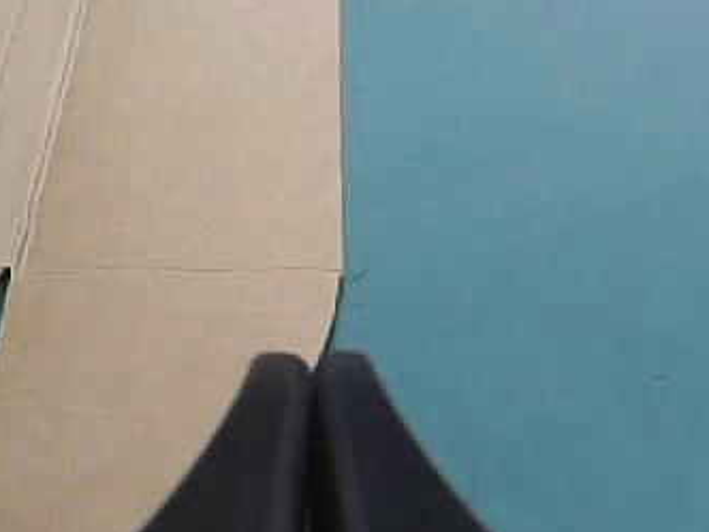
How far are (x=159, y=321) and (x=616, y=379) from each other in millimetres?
130

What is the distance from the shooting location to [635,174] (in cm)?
35.2

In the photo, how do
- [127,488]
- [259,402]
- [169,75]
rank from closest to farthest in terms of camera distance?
[259,402] → [127,488] → [169,75]

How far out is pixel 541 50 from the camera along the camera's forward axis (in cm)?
38.7

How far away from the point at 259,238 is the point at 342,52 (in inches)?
3.61

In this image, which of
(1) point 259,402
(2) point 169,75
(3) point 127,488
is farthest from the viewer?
(2) point 169,75

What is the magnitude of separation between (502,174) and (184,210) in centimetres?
10.5

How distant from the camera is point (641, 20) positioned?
0.399 meters

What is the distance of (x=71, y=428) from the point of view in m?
0.286

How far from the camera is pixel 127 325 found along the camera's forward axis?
12.03 inches

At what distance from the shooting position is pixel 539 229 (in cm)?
33.6

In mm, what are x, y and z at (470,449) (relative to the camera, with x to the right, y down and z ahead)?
(31, 48, 291)

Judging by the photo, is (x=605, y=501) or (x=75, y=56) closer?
(x=605, y=501)

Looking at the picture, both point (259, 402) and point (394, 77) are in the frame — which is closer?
point (259, 402)

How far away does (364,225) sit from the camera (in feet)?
1.095

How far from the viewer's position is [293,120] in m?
0.359

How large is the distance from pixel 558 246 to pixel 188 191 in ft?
0.387

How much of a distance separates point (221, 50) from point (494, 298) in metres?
0.139

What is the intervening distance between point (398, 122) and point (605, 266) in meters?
0.085

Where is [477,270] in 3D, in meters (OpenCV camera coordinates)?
(0.037, 0.001, 0.325)

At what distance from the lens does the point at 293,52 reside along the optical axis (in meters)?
0.379

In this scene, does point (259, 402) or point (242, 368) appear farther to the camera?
point (242, 368)

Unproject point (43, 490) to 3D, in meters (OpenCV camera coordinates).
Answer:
(-0.080, 0.057, 0.275)
